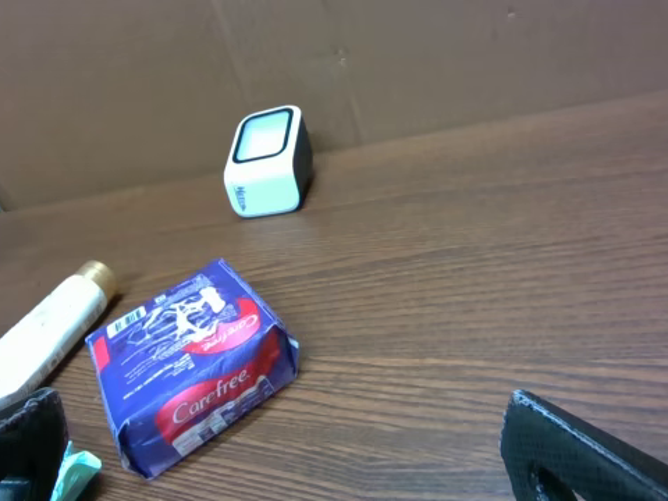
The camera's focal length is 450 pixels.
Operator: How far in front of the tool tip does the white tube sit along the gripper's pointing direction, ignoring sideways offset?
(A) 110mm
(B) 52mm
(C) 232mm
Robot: C
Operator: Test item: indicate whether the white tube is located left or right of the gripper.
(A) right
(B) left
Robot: B
